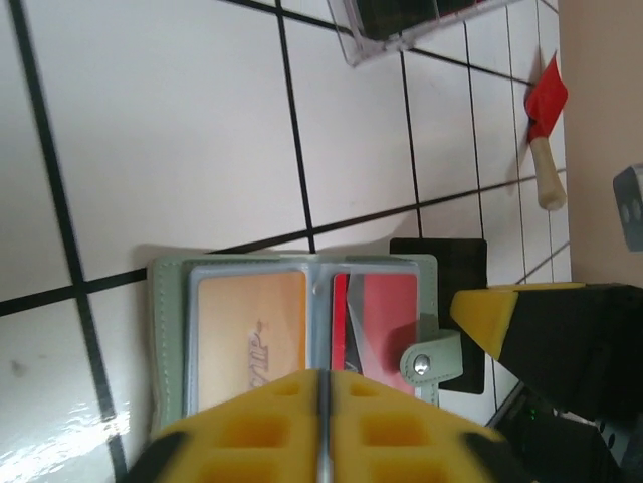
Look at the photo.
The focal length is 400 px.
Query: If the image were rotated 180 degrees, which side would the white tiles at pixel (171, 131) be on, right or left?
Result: Right
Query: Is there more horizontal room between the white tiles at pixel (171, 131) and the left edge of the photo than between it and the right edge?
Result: No
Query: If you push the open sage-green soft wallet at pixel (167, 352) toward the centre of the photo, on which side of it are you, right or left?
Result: Left
